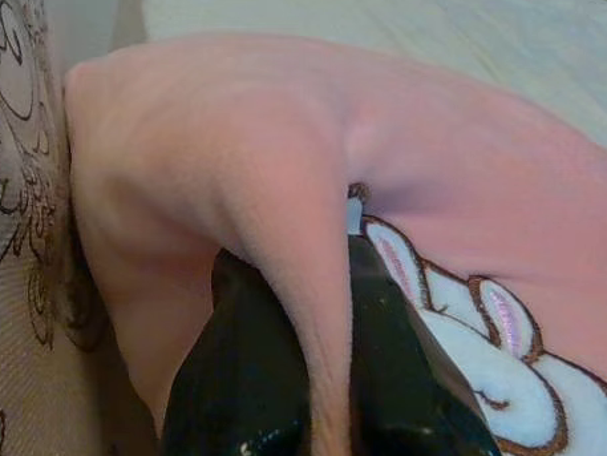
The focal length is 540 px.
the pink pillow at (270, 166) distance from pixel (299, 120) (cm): 1.9
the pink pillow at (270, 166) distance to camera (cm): 7.5
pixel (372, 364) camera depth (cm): 6.3
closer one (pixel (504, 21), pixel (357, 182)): pixel (357, 182)
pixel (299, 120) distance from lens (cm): 9.2
